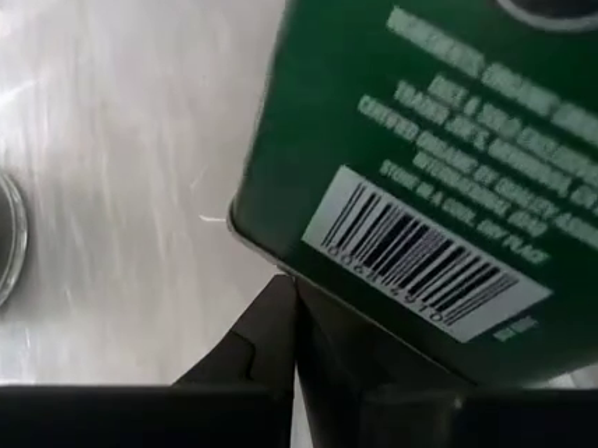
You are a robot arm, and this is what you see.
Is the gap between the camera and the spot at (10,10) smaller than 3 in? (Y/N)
N.
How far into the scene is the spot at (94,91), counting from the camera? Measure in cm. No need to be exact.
14 cm from the camera.
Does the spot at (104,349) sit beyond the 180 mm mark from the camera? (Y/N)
N.
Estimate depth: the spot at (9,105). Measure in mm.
Somewhere near 147 mm.
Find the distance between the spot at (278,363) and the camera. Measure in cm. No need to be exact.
Around 6 cm.
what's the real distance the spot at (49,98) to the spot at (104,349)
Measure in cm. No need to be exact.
roughly 8 cm
